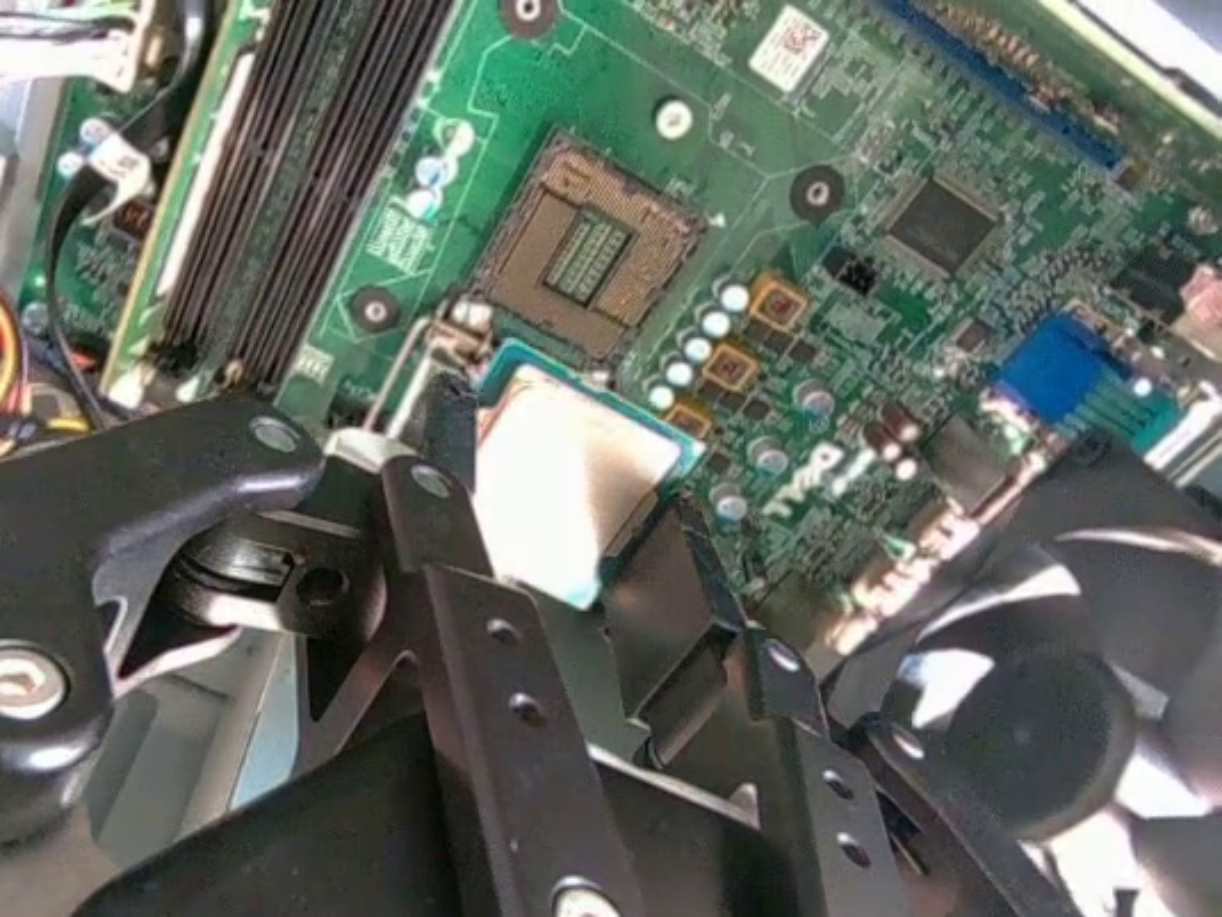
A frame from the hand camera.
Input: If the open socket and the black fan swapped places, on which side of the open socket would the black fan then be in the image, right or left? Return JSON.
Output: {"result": "left"}
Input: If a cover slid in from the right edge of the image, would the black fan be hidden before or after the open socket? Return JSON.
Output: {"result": "before"}
